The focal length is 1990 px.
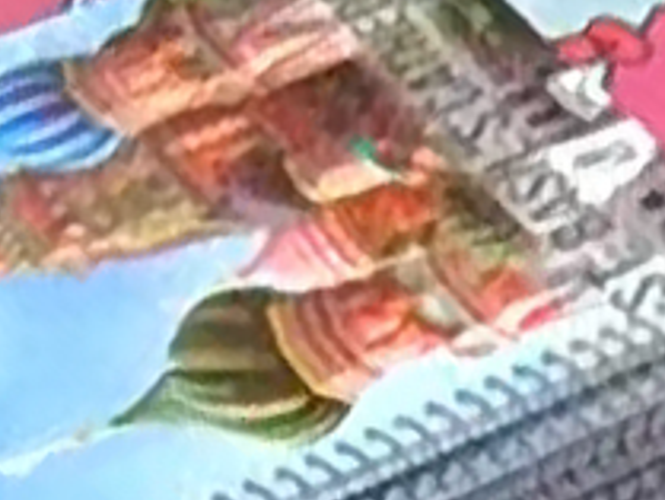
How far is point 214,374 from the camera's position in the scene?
1.240 feet

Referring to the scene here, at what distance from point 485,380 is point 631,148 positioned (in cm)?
7.2

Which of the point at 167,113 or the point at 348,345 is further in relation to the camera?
the point at 167,113

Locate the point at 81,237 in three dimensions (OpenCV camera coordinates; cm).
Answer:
(-5.1, -0.3, 40.8)

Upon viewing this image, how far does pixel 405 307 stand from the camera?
392 millimetres

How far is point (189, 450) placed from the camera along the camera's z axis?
1.198ft

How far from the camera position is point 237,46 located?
446 millimetres

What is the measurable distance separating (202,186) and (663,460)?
0.11 m

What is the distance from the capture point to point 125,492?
35.7cm

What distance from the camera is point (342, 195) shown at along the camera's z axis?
1.355ft

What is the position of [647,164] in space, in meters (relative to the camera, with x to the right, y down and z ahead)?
(0.064, -0.017, 0.421)

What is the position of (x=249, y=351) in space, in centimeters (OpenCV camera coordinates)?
(-1.6, 2.0, 38.3)

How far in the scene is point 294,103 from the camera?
1.423ft

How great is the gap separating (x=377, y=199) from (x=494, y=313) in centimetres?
3.8

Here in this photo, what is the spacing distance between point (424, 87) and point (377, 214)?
4.1 centimetres

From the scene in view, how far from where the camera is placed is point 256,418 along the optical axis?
372 mm

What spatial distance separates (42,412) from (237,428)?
37 millimetres

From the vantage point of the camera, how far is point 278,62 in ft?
1.45
